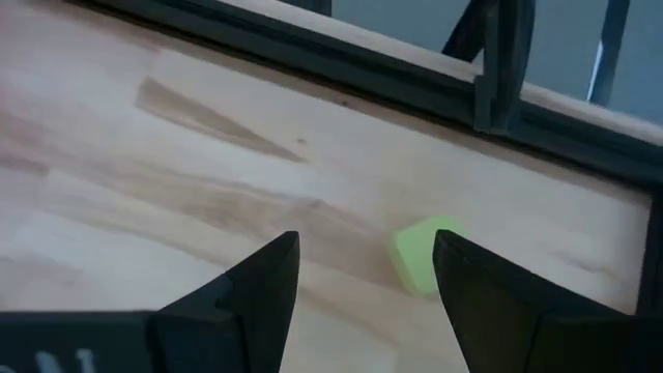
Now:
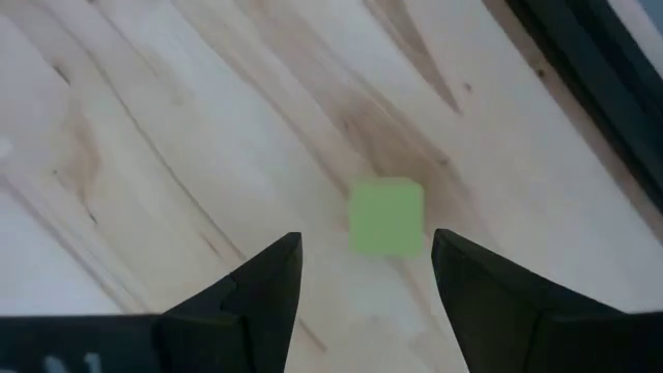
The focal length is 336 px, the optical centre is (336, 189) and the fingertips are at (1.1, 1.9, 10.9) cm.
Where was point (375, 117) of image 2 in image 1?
[243, 202]
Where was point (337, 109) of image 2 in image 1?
[209, 213]
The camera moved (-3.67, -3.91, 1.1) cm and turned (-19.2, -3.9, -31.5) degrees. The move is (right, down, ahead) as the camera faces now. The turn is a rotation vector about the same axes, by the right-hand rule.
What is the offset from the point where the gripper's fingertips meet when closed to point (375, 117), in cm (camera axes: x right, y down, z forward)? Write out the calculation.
In image 1: (243, 202)
Lens distortion: small
Without the rotation = (243, 202) rotated by (19.2, 3.9, 31.5) degrees = (300, 45)
Shift in x = 300 - 375 = -75 px
Pixels from centre = 300 - 336 = -36 px
Depth = (focal length × move right - pixels from centre × move ahead) / shift = (336 × (-3.67) - (-36) × 1.1) / (-75) = (-1233.12 - (-39.6)) / (-75) = -1193.52 / (-75) = 15.9 cm
Right of the camera = (x - centre x) × depth / focal length = (375 - 336) × 15.9 / 336 = 1.8 cm
Down from the camera = (y - centre y) × depth / focal length = (117 - 189) × 15.9 / 336 = -3.4 cm
From the fingertips = (right, down, depth) - fingertips = (1.8, -3.4, 15.9) - (1.1, 1.9, 10.9) = (0.7, -5.3, 5.0) cm
Between the fingers? no
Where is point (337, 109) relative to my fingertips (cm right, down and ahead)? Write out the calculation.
In image 1: (209, 213)
Lens distortion: small
Without the rotation = (209, 213) rotated by (19.2, 3.9, 31.5) degrees = (264, 36)
Shift in x = 264 - 337 = -73 px
Pixels from centre = 264 - 336 = -72 px
Depth = (focal length × move right - pixels from centre × move ahead) / shift = (336 × (-3.67) - (-72) × 1.1) / (-73) = (-1233.12 - (-79.2)) / (-73) = -1153.92 / (-73) = 15.8 cm
Right of the camera = (x - centre x) × depth / focal length = (337 - 336) × 15.8 / 336 = 0.0 cm
Down from the camera = (y - centre y) × depth / focal length = (109 - 189) × 15.8 / 336 = -3.8 cm
From the fingertips = (right, down, depth) - fingertips = (0.0, -3.8, 15.8) - (1.1, 1.9, 10.9) = (-1.1, -5.7, 4.9) cm
Between the fingers? no
